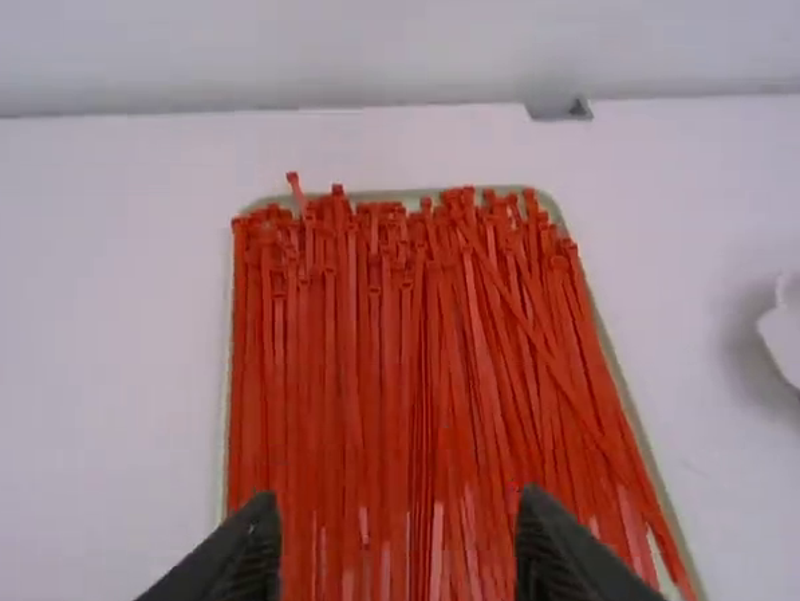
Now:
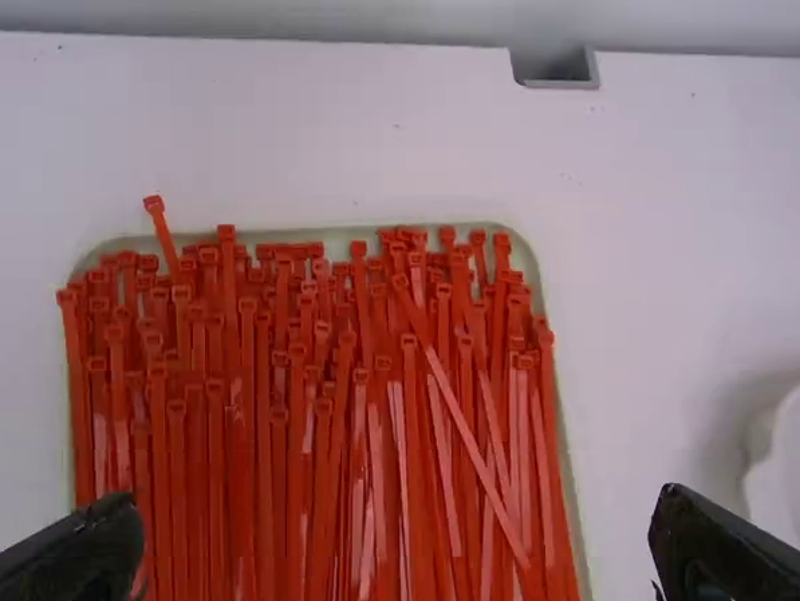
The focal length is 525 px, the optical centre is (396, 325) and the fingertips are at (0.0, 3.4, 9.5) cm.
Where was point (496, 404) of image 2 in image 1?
[537, 291]
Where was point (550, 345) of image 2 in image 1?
[575, 253]
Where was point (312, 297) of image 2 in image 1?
[396, 225]
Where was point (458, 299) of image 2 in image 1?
[501, 226]
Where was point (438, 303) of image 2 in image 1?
[486, 228]
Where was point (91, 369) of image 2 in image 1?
[248, 261]
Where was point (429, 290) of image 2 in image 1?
[478, 222]
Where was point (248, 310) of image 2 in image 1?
[352, 230]
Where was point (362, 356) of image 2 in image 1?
[432, 256]
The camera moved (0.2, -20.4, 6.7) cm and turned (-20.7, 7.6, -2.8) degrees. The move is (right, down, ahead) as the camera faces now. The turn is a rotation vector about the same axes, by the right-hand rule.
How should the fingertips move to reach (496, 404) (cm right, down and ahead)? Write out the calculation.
Match in image 1: (537, 291)
Lens distortion: small
With the camera's turn undone = (537, 291) rotated by (20.7, -7.6, 2.8) degrees = (480, 97)
Parallax in y = 97 - 404 = -307 px
Pixels from centre = 97 - 325 = -228 px
Depth = (focal length * move down - pixels from centre * move ahead) / parallax = (525 * (-20.4) - (-228) * 6.7) / (-307) = (-10710 - (-1527.6)) / (-307) = -9182.4 / (-307) = 29.9 cm
Right of the camera = (x - centre x) * depth / focal length = (496 - 396) * 29.9 / 525 = 5.7 cm
Down from the camera = (y - centre y) * depth / focal length = (404 - 325) * 29.9 / 525 = 4.5 cm
Offset = (right, down, depth) - fingertips = (5.7, 4.5, 29.9) - (0.0, 3.4, 9.5) = (5.7, 1.1, 20.4) cm
Would the fingertips close on that exact spot? no
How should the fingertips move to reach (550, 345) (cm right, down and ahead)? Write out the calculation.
Match in image 1: (575, 253)
Lens distortion: small
With the camera's turn undone = (575, 253) rotated by (20.7, -7.6, 2.8) degrees = (525, 55)
Parallax in y = 55 - 345 = -290 px
Pixels from centre = 55 - 325 = -270 px
Depth = (focal length * move down - pixels from centre * move ahead) / parallax = (525 * (-20.4) - (-270) * 6.7) / (-290) = (-10710 - (-1809)) / (-290) = -8901 / (-290) = 30.7 cm
Right of the camera = (x - centre x) * depth / focal length = (550 - 396) * 30.7 / 525 = 9.0 cm
Down from the camera = (y - centre y) * depth / focal length = (345 - 325) * 30.7 / 525 = 1.2 cm
Offset = (right, down, depth) - fingertips = (9.0, 1.2, 30.7) - (0.0, 3.4, 9.5) = (9.0, -2.2, 21.2) cm
Would the fingertips close on that exact spot? no
